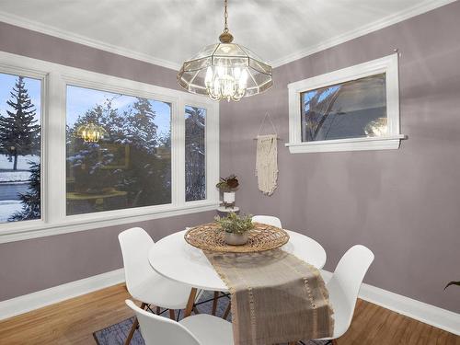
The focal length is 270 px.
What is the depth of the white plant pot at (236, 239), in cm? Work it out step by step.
Endpoints: (223, 238), (248, 239)
True size ≈ 15.6 cm
Apparent size = √((248 - 223)² + (239 - 238)²) = 25 px
Depth = focal length · true size / apparent size = 270 · 15.6 / 25 = 168.5 cm
